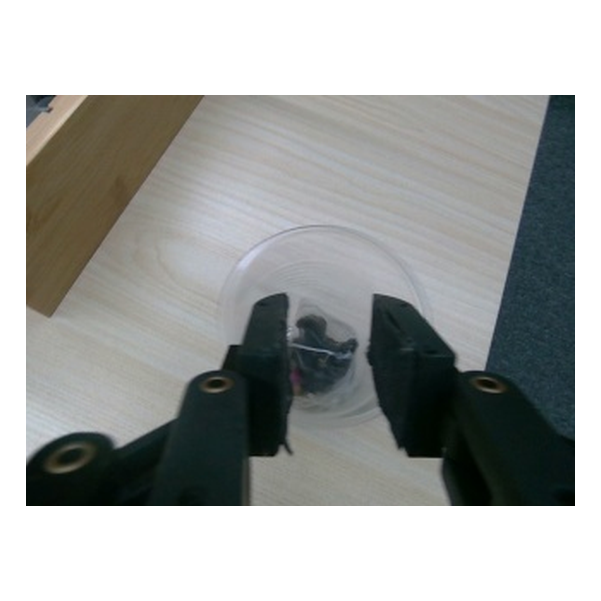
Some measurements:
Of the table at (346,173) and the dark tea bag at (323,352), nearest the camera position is the dark tea bag.
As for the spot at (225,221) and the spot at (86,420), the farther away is the spot at (225,221).
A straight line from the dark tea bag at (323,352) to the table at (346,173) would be 133 mm long.
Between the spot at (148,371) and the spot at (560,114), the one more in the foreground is the spot at (148,371).
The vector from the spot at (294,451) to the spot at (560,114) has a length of 1432 mm.
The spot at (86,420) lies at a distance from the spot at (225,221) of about 140 mm.
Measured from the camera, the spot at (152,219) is 236 mm away.
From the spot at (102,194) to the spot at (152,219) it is 33 mm.
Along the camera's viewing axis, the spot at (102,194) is 210 mm out.
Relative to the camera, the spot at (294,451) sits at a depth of 196 mm.
